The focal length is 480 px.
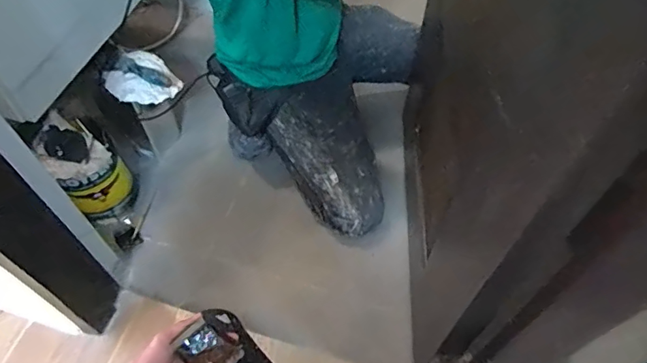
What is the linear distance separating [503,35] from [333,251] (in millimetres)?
610

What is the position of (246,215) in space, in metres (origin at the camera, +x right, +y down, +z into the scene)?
(-0.192, 0.084, 1.201)

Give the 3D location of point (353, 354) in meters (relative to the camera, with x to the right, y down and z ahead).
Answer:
(0.061, 0.353, 0.987)

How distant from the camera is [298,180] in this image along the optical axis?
3.676 feet

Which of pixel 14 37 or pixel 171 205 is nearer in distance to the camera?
pixel 14 37

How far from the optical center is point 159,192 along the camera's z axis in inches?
50.27

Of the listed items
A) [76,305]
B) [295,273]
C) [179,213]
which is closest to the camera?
[76,305]

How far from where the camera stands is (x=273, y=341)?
3.345ft

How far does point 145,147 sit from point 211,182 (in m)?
0.20

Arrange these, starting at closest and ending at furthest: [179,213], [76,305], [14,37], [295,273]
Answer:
[14,37] → [76,305] → [295,273] → [179,213]

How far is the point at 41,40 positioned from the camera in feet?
2.81

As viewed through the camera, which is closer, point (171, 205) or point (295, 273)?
point (295, 273)

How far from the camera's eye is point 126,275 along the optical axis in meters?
1.11

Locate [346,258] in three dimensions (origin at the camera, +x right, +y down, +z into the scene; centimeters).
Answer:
(5.2, 17.5, 109.9)

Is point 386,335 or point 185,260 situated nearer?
point 386,335

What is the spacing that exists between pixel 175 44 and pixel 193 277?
0.84 meters

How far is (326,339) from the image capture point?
1015 millimetres

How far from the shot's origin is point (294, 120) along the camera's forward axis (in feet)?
3.44

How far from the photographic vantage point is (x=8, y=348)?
99.2 centimetres

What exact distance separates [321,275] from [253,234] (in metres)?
0.20

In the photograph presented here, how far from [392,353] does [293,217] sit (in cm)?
38.9

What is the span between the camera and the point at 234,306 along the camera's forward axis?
1077mm

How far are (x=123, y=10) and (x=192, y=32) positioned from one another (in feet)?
2.06
